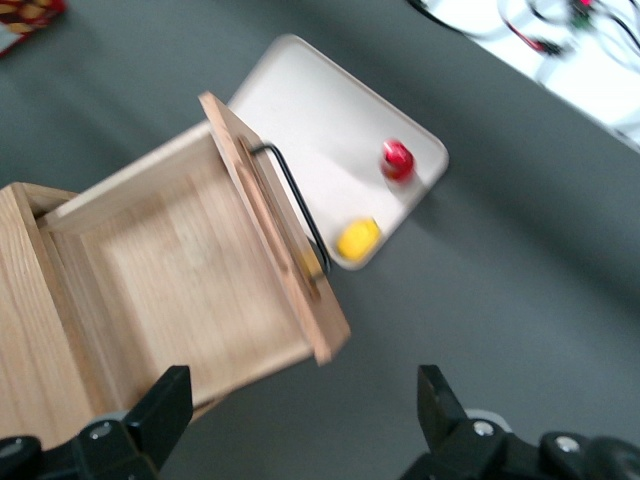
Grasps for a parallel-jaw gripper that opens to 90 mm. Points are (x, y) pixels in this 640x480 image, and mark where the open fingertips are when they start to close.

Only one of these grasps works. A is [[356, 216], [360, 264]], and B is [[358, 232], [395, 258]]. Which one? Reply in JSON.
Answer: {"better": "A", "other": "finger_hits_object"}

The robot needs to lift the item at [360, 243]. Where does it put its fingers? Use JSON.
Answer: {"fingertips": [[344, 225], [375, 253]]}

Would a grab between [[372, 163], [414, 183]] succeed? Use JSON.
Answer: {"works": false, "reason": "slips"}

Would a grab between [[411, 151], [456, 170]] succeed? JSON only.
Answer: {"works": false, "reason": "finger_hits_object"}

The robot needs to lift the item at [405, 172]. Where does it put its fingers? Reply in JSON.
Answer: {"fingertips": [[373, 167], [421, 161]]}

